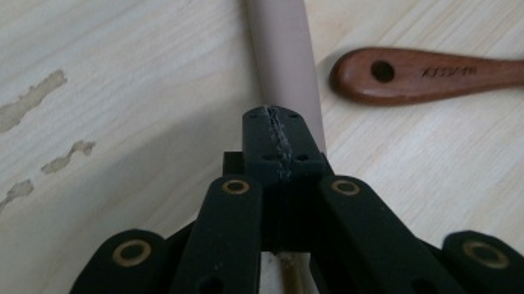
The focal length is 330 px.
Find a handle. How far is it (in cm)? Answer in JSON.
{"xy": [382, 76], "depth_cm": 12.6}
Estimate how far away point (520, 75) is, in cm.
13.6
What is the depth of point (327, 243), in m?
0.07
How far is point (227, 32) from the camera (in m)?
0.13
